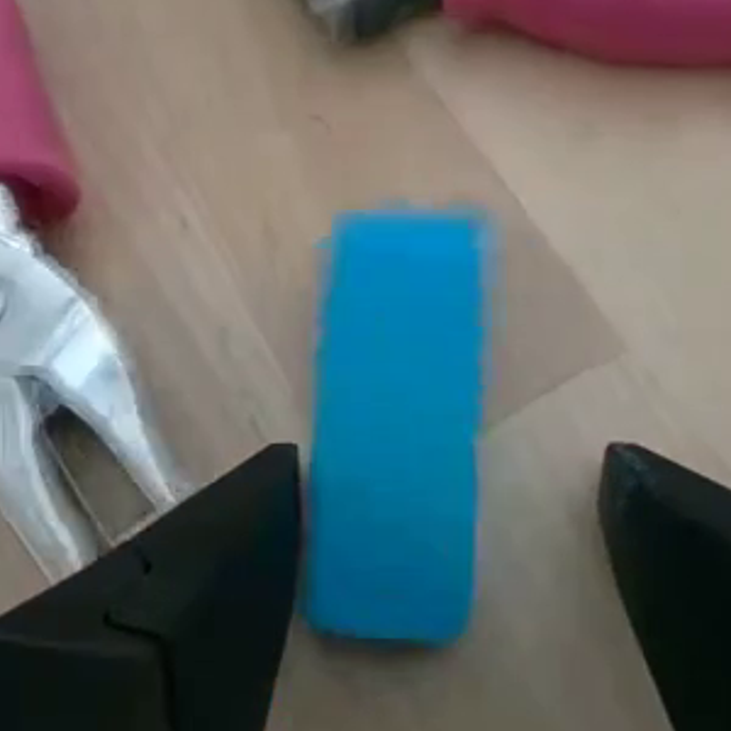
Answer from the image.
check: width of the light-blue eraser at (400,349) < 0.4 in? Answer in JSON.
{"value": false}
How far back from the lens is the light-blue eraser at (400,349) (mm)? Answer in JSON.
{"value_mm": 108}
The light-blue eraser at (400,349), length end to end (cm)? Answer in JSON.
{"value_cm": 5.9}
